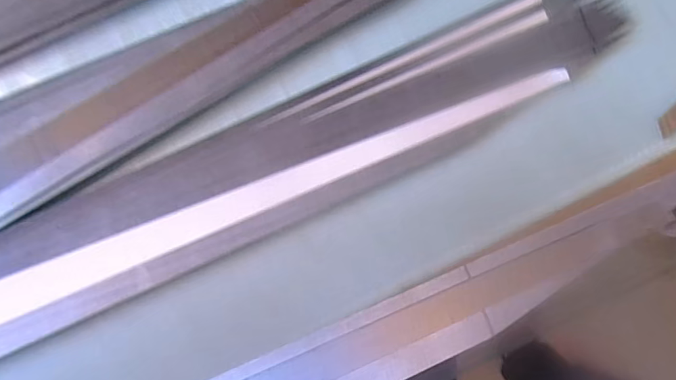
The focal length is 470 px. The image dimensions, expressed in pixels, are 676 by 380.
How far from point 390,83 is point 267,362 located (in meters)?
0.281

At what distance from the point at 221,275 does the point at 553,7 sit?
0.433m

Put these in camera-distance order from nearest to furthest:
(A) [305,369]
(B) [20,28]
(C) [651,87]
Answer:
(A) [305,369]
(C) [651,87]
(B) [20,28]

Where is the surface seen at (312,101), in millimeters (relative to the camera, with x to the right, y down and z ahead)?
(-24, -90, 485)

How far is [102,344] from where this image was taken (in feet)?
1.819

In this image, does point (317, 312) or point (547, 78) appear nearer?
point (547, 78)

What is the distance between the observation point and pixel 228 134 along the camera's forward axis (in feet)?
1.596

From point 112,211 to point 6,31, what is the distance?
25.8 centimetres

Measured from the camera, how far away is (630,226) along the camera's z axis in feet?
0.820

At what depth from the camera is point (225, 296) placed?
0.524m

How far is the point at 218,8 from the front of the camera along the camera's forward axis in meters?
0.541

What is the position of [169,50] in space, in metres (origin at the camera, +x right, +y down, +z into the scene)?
(-0.179, -0.150, 0.533)

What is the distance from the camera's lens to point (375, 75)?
1.570 feet

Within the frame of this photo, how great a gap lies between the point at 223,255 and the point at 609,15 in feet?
1.470

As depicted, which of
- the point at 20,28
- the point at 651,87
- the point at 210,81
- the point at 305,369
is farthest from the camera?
the point at 20,28

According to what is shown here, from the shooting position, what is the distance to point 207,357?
21.63 inches

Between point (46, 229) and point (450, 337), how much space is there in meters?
0.464

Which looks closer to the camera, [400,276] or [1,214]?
[400,276]

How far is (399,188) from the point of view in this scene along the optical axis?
468 mm

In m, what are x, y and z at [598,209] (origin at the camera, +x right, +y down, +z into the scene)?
(0.154, 0.012, 0.264)

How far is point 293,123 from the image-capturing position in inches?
19.11

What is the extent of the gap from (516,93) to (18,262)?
56.4cm

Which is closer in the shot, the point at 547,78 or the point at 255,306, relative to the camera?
the point at 547,78
